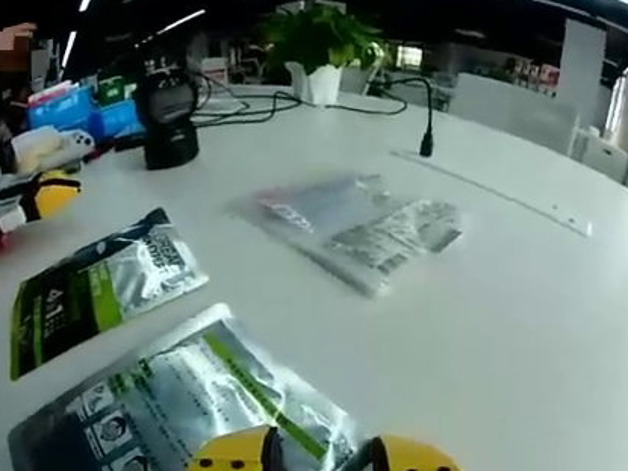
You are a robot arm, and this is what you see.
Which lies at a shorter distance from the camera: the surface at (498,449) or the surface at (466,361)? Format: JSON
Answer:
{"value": "surface at (498,449)"}
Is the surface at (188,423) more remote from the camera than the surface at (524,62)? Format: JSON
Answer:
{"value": false}
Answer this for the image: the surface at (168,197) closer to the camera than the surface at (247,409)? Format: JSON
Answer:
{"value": false}
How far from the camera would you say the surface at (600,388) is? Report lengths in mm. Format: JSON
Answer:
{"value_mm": 114}
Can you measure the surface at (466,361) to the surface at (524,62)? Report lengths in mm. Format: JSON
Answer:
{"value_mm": 5585}
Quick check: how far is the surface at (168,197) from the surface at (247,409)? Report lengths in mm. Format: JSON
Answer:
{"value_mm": 261}
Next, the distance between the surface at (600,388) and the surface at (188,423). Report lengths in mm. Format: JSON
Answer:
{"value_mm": 222}
